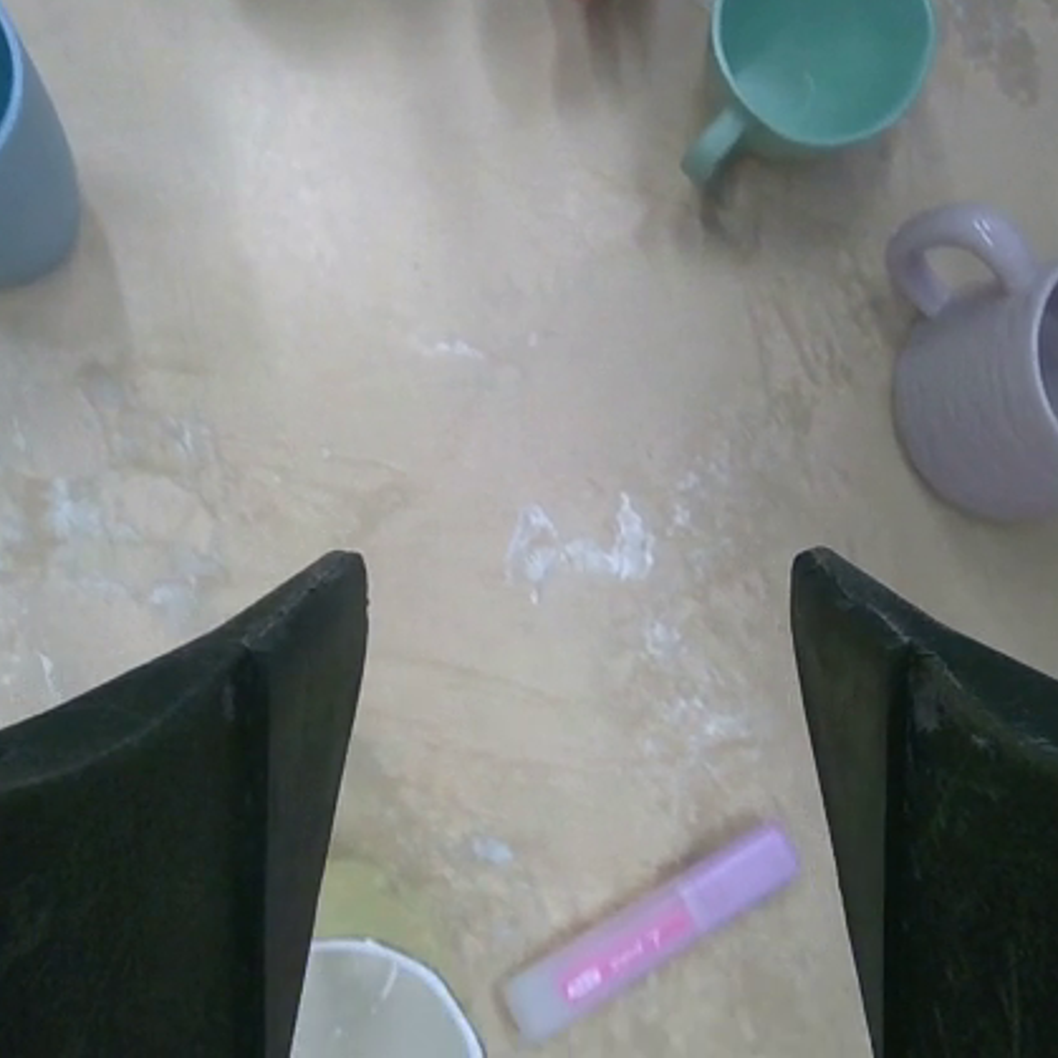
**If you spun the picture half a turn, which of the pale green mug located at <824, 8> or the small pink stick located at <594, 968> would sit lower in the frame?**
the pale green mug

**If the image were flipped only top to bottom, which side of the small pink stick located at <594, 968> would the pale green mug located at <824, 8> be on, right or left?**
right

**Which side of the pale green mug located at <824, 8>, right or left from the camera's view, is farther from the small pink stick located at <594, 968> for a hand to reach in?**
right

